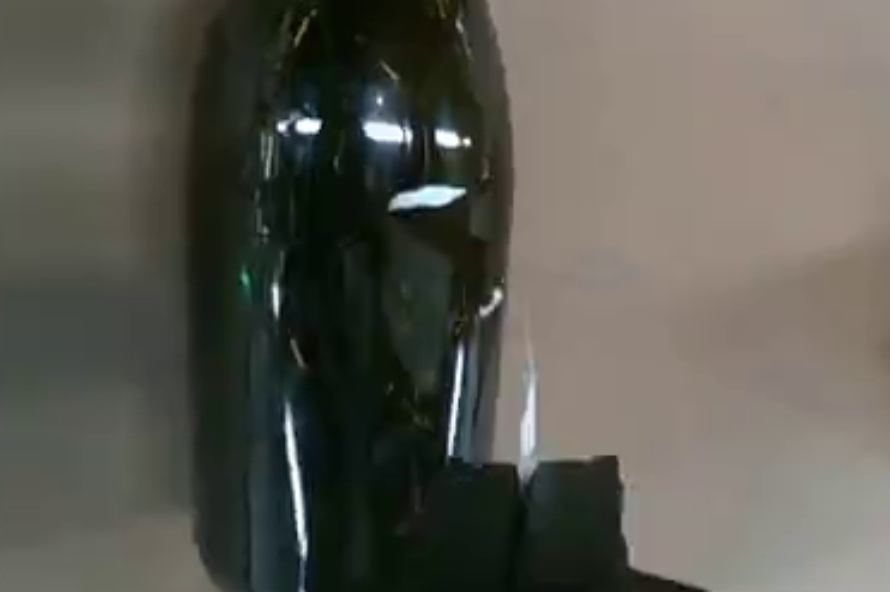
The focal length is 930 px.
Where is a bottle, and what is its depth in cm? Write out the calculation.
Pixel: (351, 159)
Edges: (195, 122), (507, 122)
Apparent size = 507 - 195 = 312 px
Real size ≈ 7.5 cm
Distance = focal length × real size / apparent size = 930 × 7.5 / 312 = 22.4 cm
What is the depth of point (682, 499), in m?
0.427
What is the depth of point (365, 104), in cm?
21.3
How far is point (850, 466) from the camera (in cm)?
48.5
